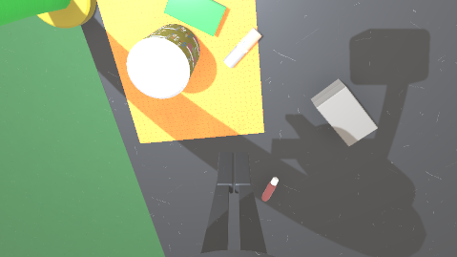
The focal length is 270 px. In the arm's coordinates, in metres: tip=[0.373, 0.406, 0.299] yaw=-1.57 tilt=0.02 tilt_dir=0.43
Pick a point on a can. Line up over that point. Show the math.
Can: pixel (163, 61)
Where the gripper would land: (235, 60)
Offset right in the image ≈ -0.081 m
Offset up in the image ≈ 0.025 m
Image right, in the arm's axes = (cos(yaw), sin(yaw)) = (cos(-1.57), sin(-1.57)) = (0.001, -1.000)
Image up, in the arm's axes = (-sin(yaw), cos(yaw)) = (1.000, 0.001)
Move = offset right × image right + offset up × image up = -0.081 × (0.001, -1.000) + 0.025 × (1.000, 0.001) = (0.025, 0.081) m
Goal = tip + move = (0.373, 0.406) + (0.025, 0.081) = (0.398, 0.487) m
Distance to move = √(0.025² + 0.081²) = 0.085 m
Lined up before the move (within 0.02 m)? 0.085 ≥ 0.02, so no
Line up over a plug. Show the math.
Plug: pixel (270, 189)
Where the gripper would land: (235, 60)
Offset right in the image ≈ 0.067 m
Offset up in the image ≈ -0.248 m
Image right, in the arm's axes = (cos(yaw), sin(yaw)) = (cos(-1.57), sin(-1.57)) = (0.001, -1.000)
Image up, in the arm's axes = (-sin(yaw), cos(yaw)) = (1.000, 0.001)
Move = offset right × image right + offset up × image up = 0.067 × (0.001, -1.000) + (-0.248) × (1.000, 0.001) = (-0.248, -0.067) m
Goal = tip + move = (0.373, 0.406) + (-0.248, -0.067) = (0.125, 0.339) m
Distance to move = √((-0.248)² + (-0.067)²) = 0.257 m
Lined up before the move (within 0.02 m)? 0.257 ≥ 0.02, so no
